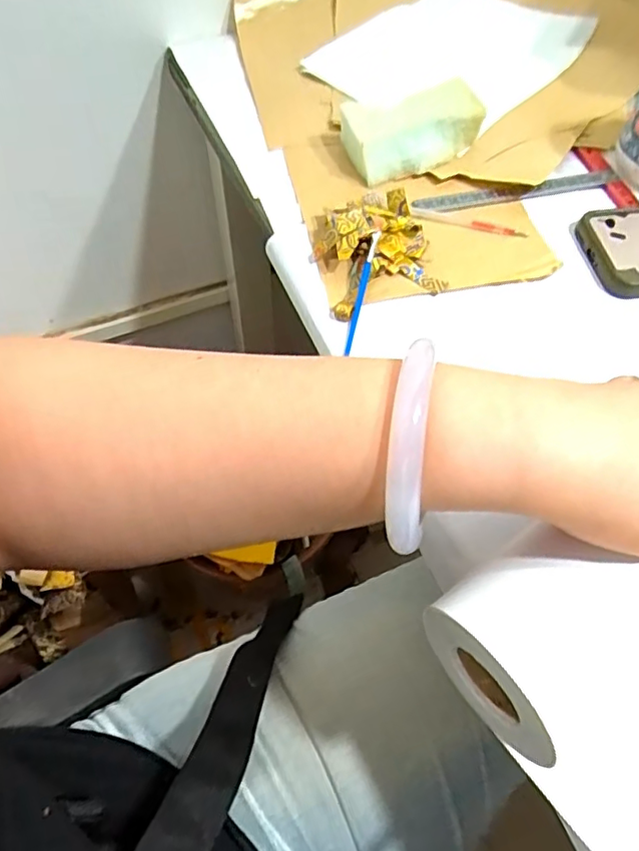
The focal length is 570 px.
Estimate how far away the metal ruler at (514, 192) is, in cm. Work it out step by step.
Opposite edges: (412, 209), (617, 177)
Physical size ≈ 16.1 cm
Size in pixels = √((617 - 412)² + (209 - 177)²) = 207 px
Depth = focal length × physical size / size in pixels = 570 × 16.1 / 207 = 44.3 cm
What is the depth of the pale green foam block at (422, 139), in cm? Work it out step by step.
Opposite edges: (341, 142), (486, 112)
Physical size ≈ 11.6 cm
Size in pixels = √((486 - 341)² + (142 - 112)²) = 148 px
Depth = focal length × physical size / size in pixels = 570 × 11.6 / 148 = 44.7 cm
